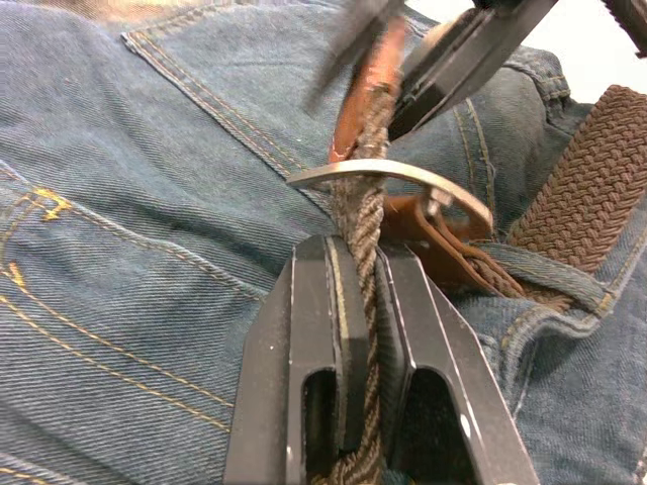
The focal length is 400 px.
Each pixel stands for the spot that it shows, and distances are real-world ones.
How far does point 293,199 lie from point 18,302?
0.319 feet

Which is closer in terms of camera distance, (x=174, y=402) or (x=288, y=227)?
(x=174, y=402)

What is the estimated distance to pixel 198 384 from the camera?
109mm

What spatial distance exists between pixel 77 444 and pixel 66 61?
0.578 feet

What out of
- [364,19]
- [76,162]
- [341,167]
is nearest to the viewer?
[341,167]

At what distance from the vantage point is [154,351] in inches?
4.47

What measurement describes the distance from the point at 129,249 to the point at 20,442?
59 millimetres

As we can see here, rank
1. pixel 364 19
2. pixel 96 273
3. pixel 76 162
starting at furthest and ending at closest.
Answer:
1. pixel 76 162
2. pixel 96 273
3. pixel 364 19

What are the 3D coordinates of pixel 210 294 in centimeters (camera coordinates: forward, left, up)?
(12.6, 3.6, -1.7)

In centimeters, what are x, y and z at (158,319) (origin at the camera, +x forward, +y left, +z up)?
(11.9, 5.0, -2.3)

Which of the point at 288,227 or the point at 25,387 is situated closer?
the point at 25,387

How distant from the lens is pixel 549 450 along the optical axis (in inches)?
4.70

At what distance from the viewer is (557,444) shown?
121 mm

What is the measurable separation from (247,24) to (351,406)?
234 mm

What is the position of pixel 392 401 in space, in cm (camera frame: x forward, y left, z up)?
(6.2, -1.1, -2.5)

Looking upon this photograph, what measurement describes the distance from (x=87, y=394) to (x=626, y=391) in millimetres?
170

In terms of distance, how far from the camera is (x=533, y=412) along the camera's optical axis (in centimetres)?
12.3

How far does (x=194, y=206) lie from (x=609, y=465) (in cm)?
15.9

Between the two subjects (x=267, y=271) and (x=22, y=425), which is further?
(x=267, y=271)

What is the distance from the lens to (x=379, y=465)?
64 mm

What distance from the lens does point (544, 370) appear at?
0.129 meters

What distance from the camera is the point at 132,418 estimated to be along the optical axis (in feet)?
0.337

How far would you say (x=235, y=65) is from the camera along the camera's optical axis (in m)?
0.210
